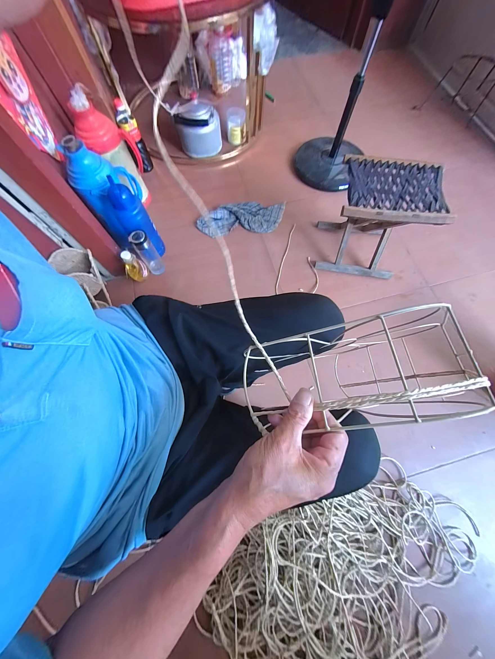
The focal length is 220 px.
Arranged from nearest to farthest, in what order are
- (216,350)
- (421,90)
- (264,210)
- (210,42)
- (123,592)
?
(123,592), (216,350), (264,210), (210,42), (421,90)

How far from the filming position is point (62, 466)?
205 millimetres

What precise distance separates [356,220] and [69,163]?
96.7 centimetres

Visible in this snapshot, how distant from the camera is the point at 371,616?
0.565m

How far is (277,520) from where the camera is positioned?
0.604 metres

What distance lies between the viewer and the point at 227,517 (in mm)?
197

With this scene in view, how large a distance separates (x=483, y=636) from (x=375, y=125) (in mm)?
2182

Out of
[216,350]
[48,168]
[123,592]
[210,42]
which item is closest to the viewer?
[123,592]

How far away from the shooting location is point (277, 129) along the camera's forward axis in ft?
3.932

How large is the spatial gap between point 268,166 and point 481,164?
3.692ft

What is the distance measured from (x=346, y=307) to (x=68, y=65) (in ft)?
4.273

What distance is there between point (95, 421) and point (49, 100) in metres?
1.149

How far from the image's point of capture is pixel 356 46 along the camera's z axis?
140.2 centimetres

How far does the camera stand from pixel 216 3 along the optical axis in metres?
0.766

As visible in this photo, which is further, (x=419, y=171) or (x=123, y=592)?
(x=419, y=171)

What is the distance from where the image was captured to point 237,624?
1.724ft

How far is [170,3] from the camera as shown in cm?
67.1

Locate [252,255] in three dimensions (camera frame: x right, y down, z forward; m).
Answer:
(0.023, -0.314, 0.928)

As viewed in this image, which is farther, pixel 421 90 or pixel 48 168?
pixel 421 90

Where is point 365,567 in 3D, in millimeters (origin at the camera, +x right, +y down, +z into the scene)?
(313, 635, 581)

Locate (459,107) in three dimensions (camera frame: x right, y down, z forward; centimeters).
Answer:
(115.1, -121.0, 118.7)

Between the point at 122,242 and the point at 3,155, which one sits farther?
the point at 122,242

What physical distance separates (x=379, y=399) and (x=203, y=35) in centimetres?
182.0
